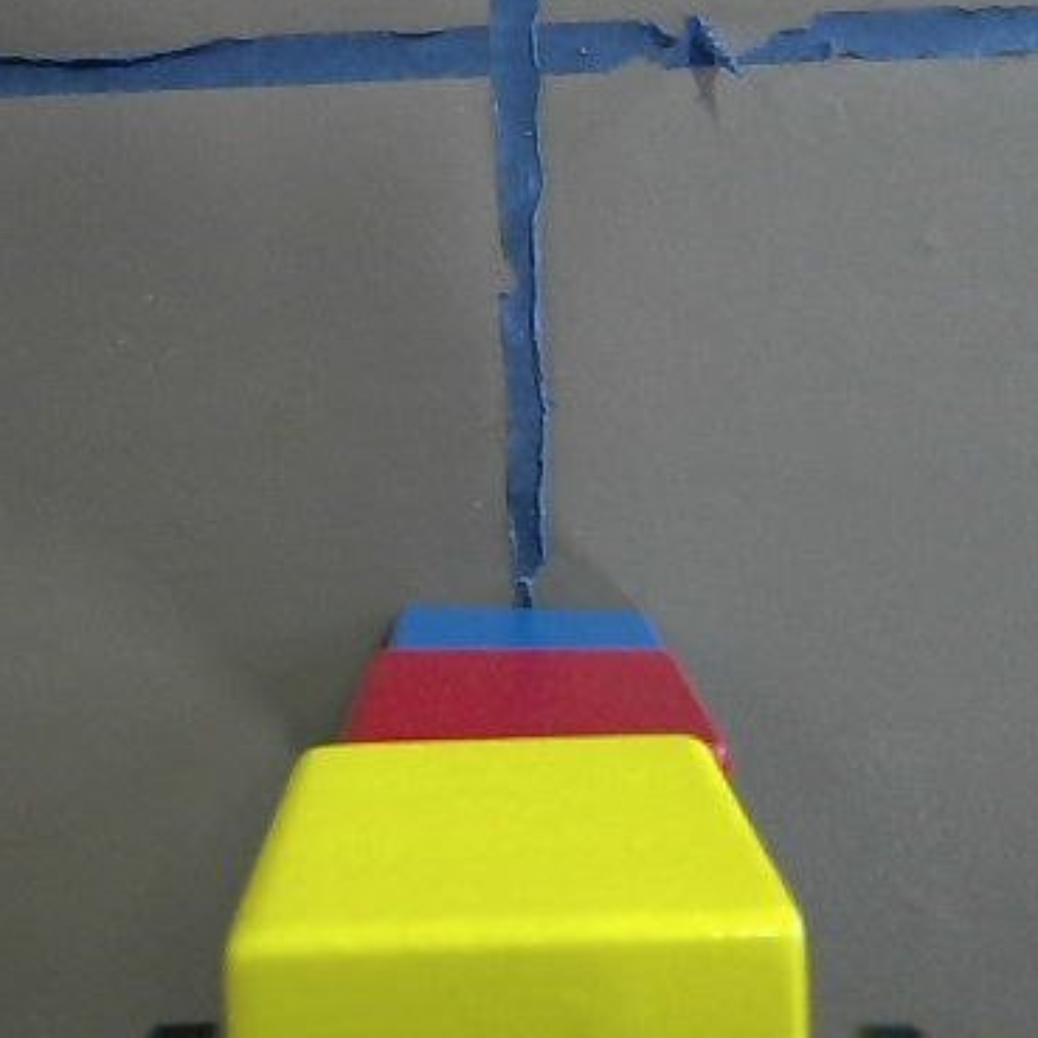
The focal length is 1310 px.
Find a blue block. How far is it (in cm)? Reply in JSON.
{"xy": [426, 628], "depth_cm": 25.1}
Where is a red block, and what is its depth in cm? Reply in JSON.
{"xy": [420, 693], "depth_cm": 21.0}
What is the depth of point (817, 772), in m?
0.266
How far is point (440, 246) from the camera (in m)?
0.263
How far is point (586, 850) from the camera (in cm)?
14.3
